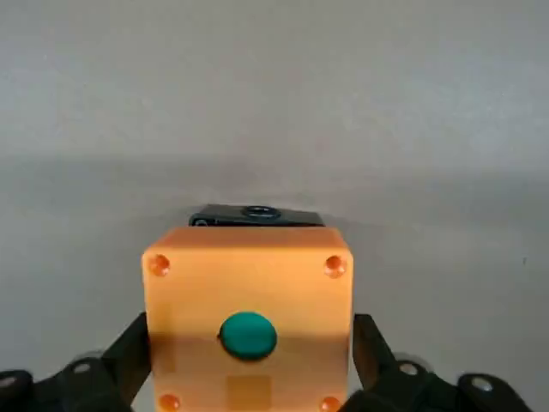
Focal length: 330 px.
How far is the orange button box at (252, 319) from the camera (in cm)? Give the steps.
Real size ≈ 7.5 cm
Edges: (147, 319), (350, 319)
Size in the image = 350 − 147 = 203 px
Distance from the camera = focal length × real size / size in the image = 330 × 7.5 / 203 = 12.2 cm
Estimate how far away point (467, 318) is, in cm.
20.7
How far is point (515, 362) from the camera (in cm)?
21.2
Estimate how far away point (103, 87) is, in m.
0.185
